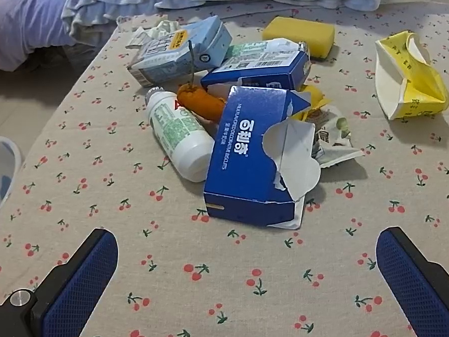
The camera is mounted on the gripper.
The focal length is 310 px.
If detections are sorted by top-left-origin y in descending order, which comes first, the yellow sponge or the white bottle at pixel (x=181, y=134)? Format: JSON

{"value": "the white bottle"}

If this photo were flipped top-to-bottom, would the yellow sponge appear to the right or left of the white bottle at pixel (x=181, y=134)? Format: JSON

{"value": "right"}

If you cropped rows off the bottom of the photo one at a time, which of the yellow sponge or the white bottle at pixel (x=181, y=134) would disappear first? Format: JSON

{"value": "the white bottle"}

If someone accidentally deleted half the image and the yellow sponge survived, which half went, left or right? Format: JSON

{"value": "left"}

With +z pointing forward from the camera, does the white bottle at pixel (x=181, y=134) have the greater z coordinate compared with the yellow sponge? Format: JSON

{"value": "no"}

